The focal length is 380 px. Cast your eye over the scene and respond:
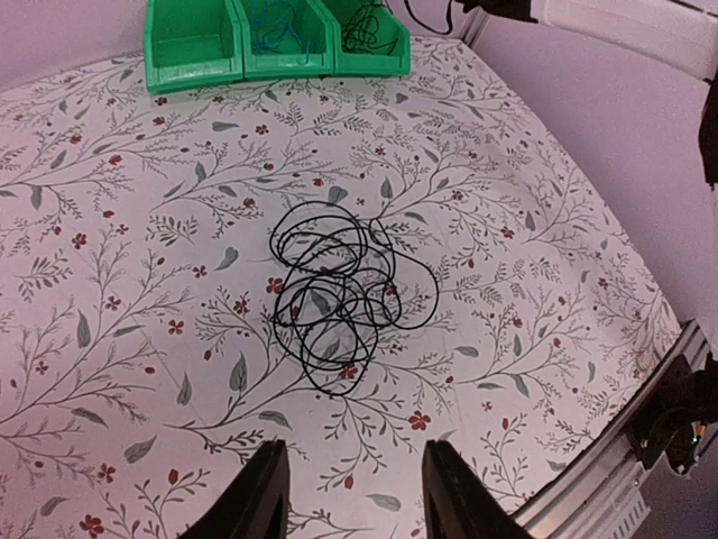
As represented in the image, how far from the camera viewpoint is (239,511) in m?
0.061

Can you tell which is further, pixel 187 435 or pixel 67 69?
pixel 67 69

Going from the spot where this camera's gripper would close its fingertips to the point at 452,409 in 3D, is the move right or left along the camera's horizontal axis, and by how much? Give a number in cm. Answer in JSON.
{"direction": "right", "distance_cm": 8.4}

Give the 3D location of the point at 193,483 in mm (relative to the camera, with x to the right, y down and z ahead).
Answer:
(-119, 160, 232)

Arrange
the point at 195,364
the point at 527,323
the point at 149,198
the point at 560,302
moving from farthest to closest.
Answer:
the point at 560,302
the point at 527,323
the point at 149,198
the point at 195,364

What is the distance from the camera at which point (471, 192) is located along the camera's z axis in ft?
1.478

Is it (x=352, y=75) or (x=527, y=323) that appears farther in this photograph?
(x=352, y=75)

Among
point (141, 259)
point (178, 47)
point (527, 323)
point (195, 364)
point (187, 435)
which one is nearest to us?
point (187, 435)

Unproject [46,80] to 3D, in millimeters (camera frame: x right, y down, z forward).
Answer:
(-449, -267, 385)

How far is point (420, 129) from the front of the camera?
48.8 centimetres

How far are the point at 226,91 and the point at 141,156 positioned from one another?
0.481 feet

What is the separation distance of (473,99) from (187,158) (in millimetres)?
454

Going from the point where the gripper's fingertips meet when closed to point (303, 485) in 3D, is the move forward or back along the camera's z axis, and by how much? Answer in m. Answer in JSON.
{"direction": "forward", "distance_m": 0.158}

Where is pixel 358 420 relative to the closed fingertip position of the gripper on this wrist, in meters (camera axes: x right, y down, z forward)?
(0.002, 0.072, 0.194)

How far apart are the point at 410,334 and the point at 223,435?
181mm

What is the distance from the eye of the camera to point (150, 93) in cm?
41.0

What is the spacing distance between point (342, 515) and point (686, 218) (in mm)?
640

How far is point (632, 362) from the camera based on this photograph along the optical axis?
1.272 feet

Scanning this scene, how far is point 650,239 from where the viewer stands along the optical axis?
1.731 ft

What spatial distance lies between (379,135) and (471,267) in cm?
20.2

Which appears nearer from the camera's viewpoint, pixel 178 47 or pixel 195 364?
pixel 195 364

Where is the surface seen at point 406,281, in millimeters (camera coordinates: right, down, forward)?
(49, 16, 364)

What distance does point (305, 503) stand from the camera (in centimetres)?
24.5

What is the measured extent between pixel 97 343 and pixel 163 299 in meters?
0.070

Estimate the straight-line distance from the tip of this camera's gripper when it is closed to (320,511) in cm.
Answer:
20.3

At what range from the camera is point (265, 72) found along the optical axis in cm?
42.9

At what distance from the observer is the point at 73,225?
0.991 feet
